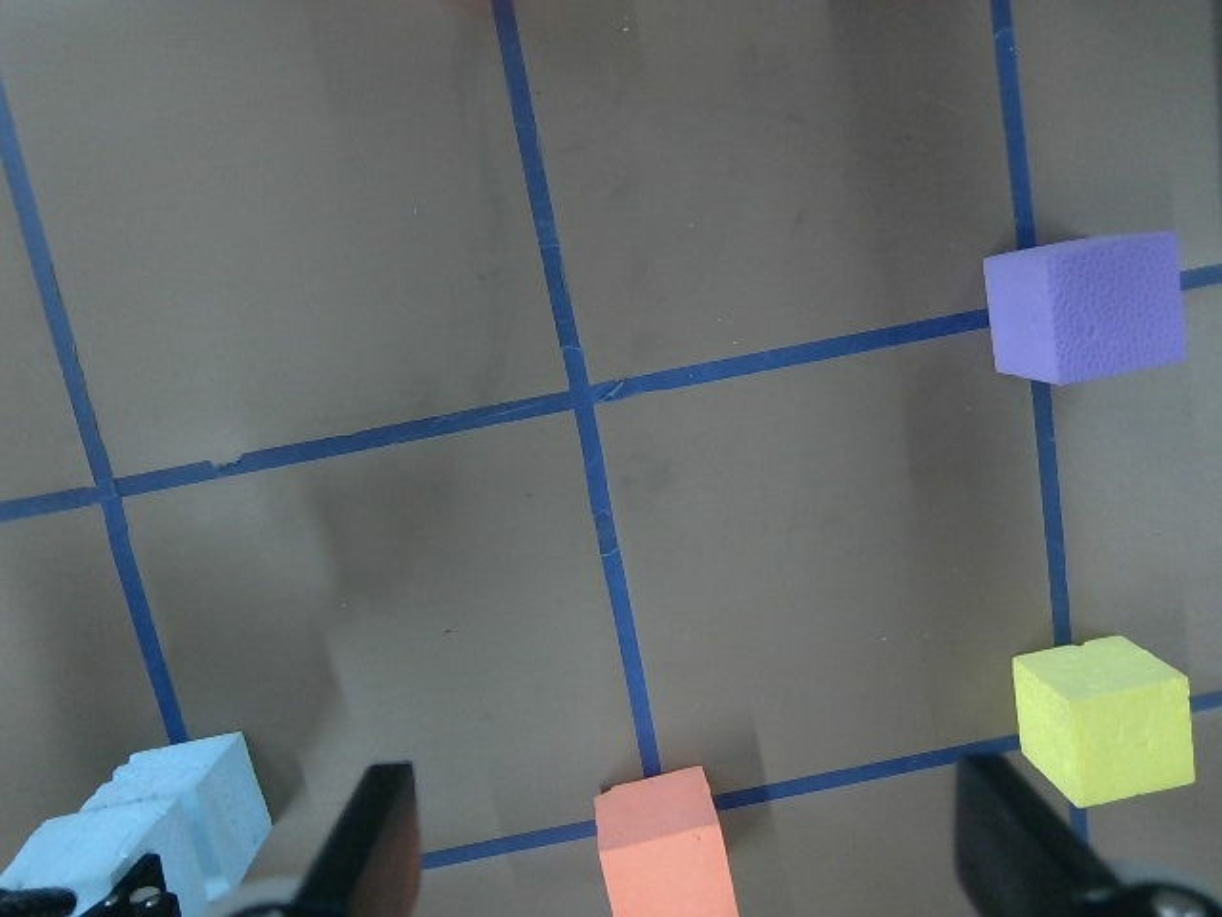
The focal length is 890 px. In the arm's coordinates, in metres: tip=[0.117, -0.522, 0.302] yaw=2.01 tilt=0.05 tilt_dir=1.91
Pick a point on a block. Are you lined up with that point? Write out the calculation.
Block: pixel (1083, 310)
Where the gripper would land: (612, 502)
Error right in the image ≈ 0.208 m
Error up in the image ≈ 0.091 m
Image right, in the arm's axes = (cos(yaw), sin(yaw)) = (cos(2.01), sin(2.01)) = (-0.425, 0.905)
Image up, in the arm's axes = (-sin(yaw), cos(yaw)) = (-0.905, -0.425)
Move = error right × image right + error up × image up = 0.208 × (-0.425, 0.905) + 0.091 × (-0.905, -0.425) = (-0.171, 0.150) m
New position = tip + move = (0.117, -0.522) + (-0.171, 0.150) = (-0.054, -0.372) m
Distance to move = √((-0.171)² + 0.150²) = 0.227 m
Lined up (within 0.02 m)? 0.227 ≥ 0.02, so no
